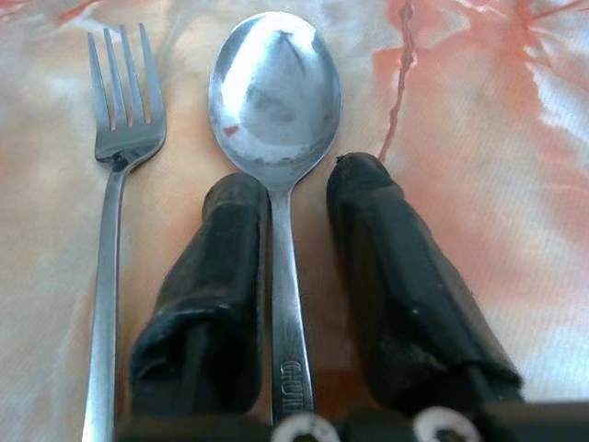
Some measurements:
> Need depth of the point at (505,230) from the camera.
Measured from the camera, the point at (505,230) is 3.7 inches away.
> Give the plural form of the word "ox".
Oxen
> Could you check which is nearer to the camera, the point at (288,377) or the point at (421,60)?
Between the point at (288,377) and the point at (421,60), the one more in the foreground is the point at (288,377).
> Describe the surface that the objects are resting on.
They rest on a shiny, creased covering in pale peach, white and reddish tones.
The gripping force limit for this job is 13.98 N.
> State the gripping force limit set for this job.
13.98 N
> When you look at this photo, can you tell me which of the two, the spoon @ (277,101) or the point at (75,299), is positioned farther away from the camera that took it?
Depth comparison of the spoon @ (277,101) and the point at (75,299): the farther is the spoon @ (277,101).
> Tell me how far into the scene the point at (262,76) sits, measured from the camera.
Seen from the camera, the point at (262,76) lies at a depth of 4.8 inches.
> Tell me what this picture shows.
A metal fork and a metal spoon lie side by side on a shiny, creased covering, with two black gripper fingers reaching in around the spoon's handle.
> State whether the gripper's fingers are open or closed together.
The gripper's fingers are open, with a gap between them.
